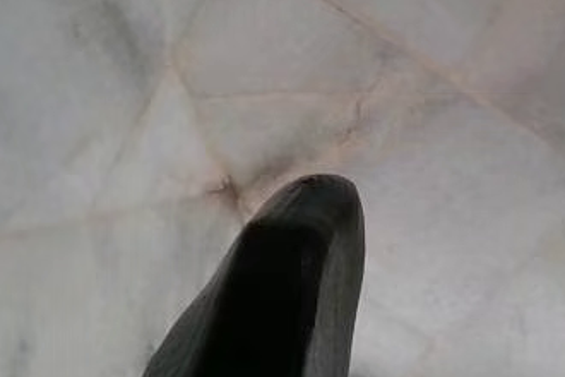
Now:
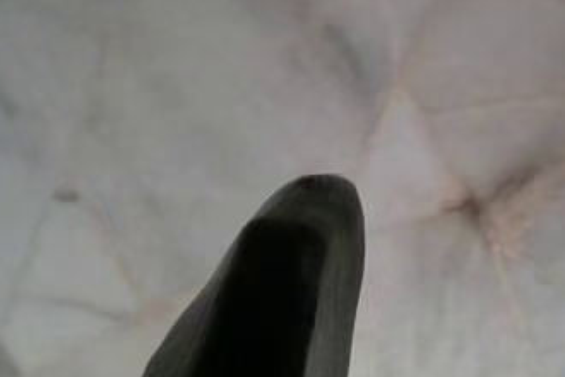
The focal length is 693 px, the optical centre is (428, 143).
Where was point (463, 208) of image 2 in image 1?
[223, 191]
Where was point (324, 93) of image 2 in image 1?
[100, 68]
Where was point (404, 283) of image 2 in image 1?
[168, 256]
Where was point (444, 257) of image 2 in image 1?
[205, 236]
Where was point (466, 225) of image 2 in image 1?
[225, 207]
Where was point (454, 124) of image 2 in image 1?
[219, 110]
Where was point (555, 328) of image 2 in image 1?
hidden
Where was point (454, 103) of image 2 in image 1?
[220, 91]
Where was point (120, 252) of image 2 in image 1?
out of view
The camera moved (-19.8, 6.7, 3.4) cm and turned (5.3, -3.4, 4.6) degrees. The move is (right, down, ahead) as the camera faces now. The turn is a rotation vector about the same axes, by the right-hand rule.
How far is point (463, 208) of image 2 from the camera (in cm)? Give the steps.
Same point in image 1: (223, 191)
Lens distortion: small
With the camera's turn undone = (223, 191) rotated by (-5.3, 3.4, -4.6) degrees = (272, 269)
Parallax in x = 272 - 463 = -191 px
Pixels from centre = 272 - 428 = -156 px
Depth = (focal length * move right - pixels from centre * move ahead) / parallax = (693 * (-19.8) - (-156) * 3.4) / (-191) = (-13721.4 - (-530.4)) / (-191) = -13191 / (-191) = 69.1 cm
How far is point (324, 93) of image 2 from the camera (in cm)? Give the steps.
Same point in image 1: (100, 68)
Lens distortion: small
With the camera's turn undone = (100, 68) rotated by (-5.3, 3.4, -4.6) degrees = (148, 158)
Parallax in x = 148 - 324 = -176 px
Pixels from centre = 148 - 428 = -280 px
Depth = (focal length * move right - pixels from centre * move ahead) / parallax = (693 * (-19.8) - (-280) * 3.4) / (-176) = (-13721.4 - (-952)) / (-176) = -12769.4 / (-176) = 72.6 cm
